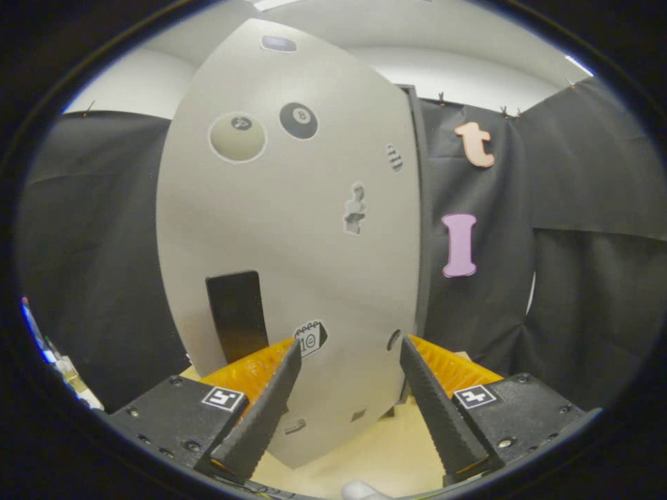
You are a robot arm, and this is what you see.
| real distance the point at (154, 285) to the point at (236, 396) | 43 inches |
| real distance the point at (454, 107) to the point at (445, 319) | 46 inches |
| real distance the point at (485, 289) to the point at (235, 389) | 41 inches |
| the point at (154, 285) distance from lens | 31 inches |
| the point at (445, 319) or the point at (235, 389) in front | the point at (235, 389) |
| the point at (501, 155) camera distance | 29 inches |
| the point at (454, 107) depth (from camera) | 29 inches |
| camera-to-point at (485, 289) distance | 32 inches |
